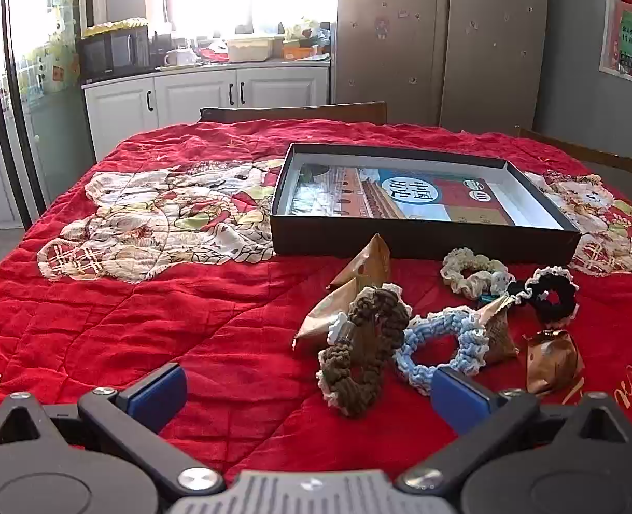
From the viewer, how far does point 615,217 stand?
1.516 feet

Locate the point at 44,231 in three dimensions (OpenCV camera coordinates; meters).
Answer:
(-0.327, -0.035, 0.382)

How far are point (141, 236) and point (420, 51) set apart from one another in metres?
1.386

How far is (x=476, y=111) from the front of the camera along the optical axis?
4.774ft

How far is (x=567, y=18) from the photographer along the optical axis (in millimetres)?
1130

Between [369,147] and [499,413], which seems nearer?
[499,413]

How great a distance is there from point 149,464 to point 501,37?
1740 millimetres

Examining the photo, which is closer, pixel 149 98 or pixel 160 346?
pixel 160 346

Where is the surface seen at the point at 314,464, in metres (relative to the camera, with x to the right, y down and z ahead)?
(0.000, 0.111, 0.186)

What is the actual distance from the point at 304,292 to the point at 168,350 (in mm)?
118

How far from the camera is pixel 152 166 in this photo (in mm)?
553

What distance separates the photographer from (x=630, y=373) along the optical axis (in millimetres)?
223

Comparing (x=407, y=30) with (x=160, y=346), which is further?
(x=407, y=30)

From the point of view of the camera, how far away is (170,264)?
340 millimetres

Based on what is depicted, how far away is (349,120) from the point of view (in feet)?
3.006

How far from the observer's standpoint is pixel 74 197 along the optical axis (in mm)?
439

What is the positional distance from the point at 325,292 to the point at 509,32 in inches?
61.90

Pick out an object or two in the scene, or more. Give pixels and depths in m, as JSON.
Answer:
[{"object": "brown scrunchie", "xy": [364, 355], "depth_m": 0.228}]
